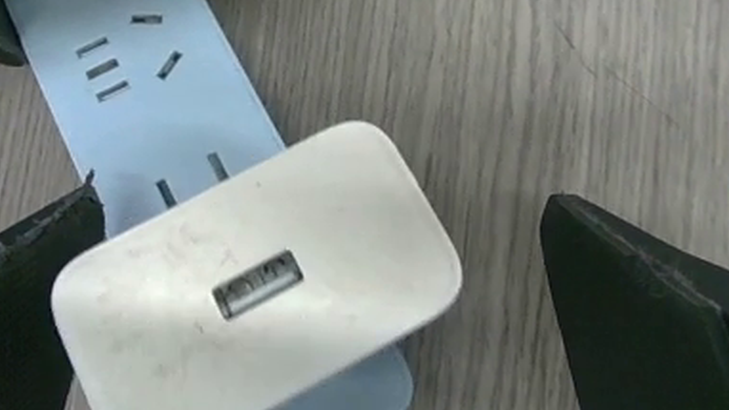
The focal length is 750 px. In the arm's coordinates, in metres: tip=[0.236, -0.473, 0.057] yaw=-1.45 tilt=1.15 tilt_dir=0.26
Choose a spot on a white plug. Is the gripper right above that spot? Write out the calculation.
White plug: pixel (256, 311)
Going straight down, the gripper lands at: (330, 208)
Gap right in the image ≈ 0.006 m (measured in the arm's xy plane; from this camera angle, the point appears left of the landing spot)
Gap up in the image ≈ -0.020 m
Image right, in the arm's axes = (cos(yaw), sin(yaw)) = (cos(-1.45), sin(-1.45)) = (0.121, -0.993)
Image up, in the arm's axes = (-sin(yaw), cos(yaw)) = (0.993, 0.121)
Move = gap right · image right + gap up · image up = 0.006 · (0.121, -0.993) + (-0.020) · (0.993, 0.121) = (-0.019, -0.008) m
Goal = tip + move = (0.236, -0.473) + (-0.019, -0.008) = (0.217, -0.481) m
Length of the move = √((-0.019)² + (-0.008)²) = 0.021 m
Lined up (within 0.02 m)? 0.021 ≥ 0.02, so no
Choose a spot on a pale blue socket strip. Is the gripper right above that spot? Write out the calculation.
Pale blue socket strip: pixel (132, 63)
Going straight down, the gripper lands at: (330, 208)
Gap right in the image ≈ -0.049 m
Gap up in the image ≈ 0.035 m
Image right, in the arm's axes = (cos(yaw), sin(yaw)) = (cos(-1.45), sin(-1.45)) = (0.121, -0.993)
Image up, in the arm's axes = (-sin(yaw), cos(yaw)) = (0.993, 0.121)
Move = gap right · image right + gap up · image up = -0.049 · (0.121, -0.993) + 0.035 · (0.993, 0.121) = (0.029, 0.053) m
Goal = tip + move = (0.236, -0.473) + (0.029, 0.053) = (0.265, -0.420) m
Length of the move = √(0.029² + 0.053²) = 0.060 m
Lined up (within 0.02 m)? 0.060 ≥ 0.02, so no
